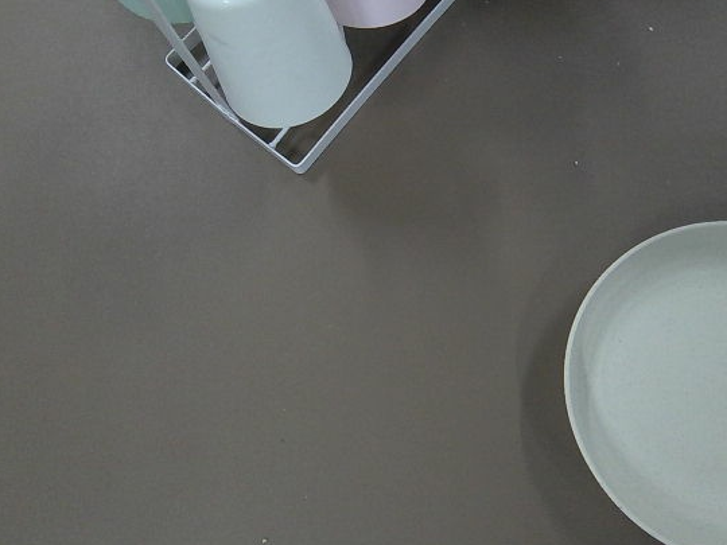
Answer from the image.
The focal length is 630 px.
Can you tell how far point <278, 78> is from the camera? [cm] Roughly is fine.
33 cm
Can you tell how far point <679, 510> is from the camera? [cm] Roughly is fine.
36 cm
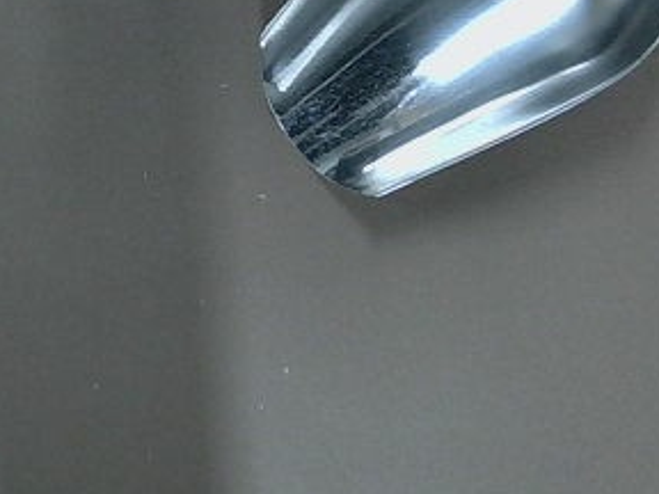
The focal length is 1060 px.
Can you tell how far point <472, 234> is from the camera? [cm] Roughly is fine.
39 cm
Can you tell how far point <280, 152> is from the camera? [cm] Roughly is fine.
39 cm
